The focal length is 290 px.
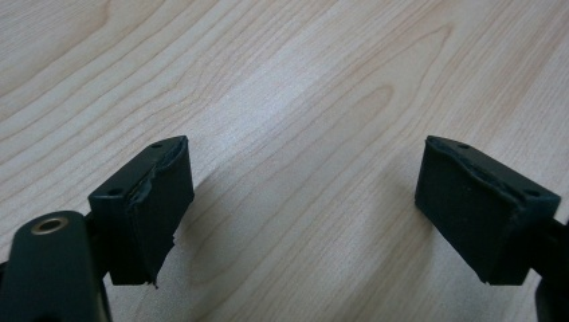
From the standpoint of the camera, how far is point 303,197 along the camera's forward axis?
0.336 ft

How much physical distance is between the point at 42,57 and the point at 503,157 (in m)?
0.196

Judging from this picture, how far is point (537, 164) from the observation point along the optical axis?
10.8cm

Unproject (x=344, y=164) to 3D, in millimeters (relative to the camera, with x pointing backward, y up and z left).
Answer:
(-108, -1, -22)

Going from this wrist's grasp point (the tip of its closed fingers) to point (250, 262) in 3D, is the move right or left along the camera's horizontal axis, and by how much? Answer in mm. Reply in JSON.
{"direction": "left", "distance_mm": 21}

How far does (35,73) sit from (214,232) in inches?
4.22

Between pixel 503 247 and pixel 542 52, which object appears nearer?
pixel 503 247

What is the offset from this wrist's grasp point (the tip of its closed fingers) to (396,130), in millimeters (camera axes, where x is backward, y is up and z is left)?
(-2, 14, -34)

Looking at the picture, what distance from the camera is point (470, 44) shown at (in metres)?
0.132

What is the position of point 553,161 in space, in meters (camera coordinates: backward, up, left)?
(-0.109, 0.000, -0.101)

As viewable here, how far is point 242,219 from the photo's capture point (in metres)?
0.099

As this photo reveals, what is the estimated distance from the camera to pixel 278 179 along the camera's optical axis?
10.5 cm

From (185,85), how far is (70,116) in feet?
0.153

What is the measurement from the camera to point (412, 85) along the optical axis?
123mm

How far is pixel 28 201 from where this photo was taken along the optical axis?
101 millimetres

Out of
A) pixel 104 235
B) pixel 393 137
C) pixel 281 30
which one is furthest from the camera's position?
pixel 281 30

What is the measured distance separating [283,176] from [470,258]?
6.1 cm

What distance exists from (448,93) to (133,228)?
12.5 centimetres

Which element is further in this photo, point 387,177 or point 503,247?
point 387,177

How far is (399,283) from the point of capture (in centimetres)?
9.1

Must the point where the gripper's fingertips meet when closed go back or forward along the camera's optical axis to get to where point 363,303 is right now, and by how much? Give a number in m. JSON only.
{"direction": "back", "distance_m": 0.023}

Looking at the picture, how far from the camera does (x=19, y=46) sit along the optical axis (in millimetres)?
130

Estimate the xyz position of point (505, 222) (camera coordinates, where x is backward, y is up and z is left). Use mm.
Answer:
(-62, -13, -48)

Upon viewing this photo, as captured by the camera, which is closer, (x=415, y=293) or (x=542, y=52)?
(x=415, y=293)

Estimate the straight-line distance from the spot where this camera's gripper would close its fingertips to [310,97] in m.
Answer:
0.029

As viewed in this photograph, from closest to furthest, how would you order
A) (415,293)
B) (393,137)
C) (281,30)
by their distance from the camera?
1. (415,293)
2. (393,137)
3. (281,30)

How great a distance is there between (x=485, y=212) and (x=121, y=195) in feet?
0.267
